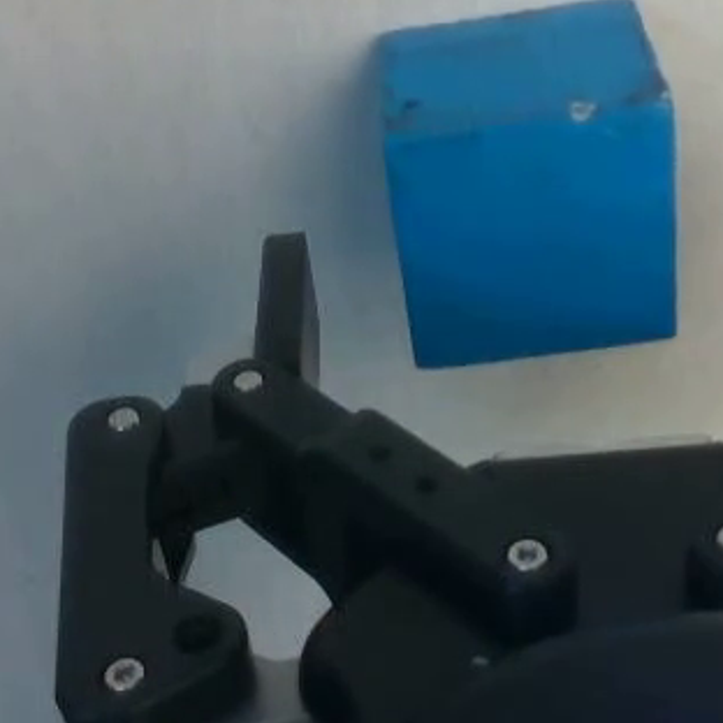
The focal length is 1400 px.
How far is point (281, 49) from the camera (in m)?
0.284
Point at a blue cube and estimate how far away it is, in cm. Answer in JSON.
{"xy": [527, 121], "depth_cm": 23.7}
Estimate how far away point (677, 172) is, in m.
0.300
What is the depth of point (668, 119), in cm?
23.6
